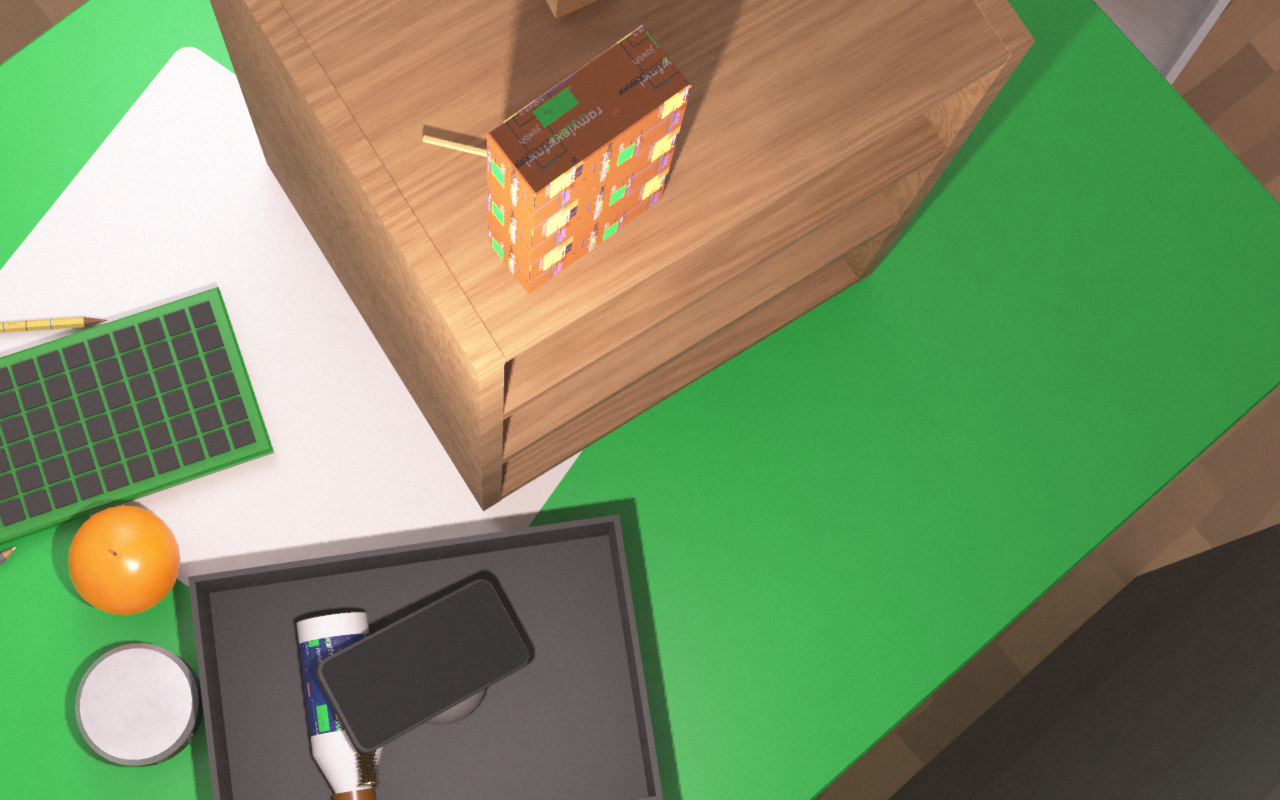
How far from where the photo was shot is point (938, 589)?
1523 millimetres

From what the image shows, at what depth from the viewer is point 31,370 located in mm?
1491

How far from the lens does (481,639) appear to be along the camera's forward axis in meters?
1.426

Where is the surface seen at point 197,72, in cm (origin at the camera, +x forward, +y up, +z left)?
(156.2, 24.9, 33.6)

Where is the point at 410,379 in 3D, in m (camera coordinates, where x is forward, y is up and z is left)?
(1.446, 0.014, 0.161)

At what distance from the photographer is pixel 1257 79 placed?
264.0 centimetres

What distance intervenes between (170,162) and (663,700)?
21.46 inches

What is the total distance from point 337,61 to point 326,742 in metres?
0.549

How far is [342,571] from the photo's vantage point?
4.854 ft

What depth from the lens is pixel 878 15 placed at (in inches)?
42.93

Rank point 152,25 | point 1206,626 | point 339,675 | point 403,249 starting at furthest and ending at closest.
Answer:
point 1206,626
point 152,25
point 339,675
point 403,249

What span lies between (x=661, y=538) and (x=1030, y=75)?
0.468 meters

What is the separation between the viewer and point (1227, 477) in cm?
253.3

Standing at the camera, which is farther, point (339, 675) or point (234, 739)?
point (234, 739)

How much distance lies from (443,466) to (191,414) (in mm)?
186

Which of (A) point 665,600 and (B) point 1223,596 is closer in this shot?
(A) point 665,600

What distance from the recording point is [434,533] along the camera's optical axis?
1.505 meters
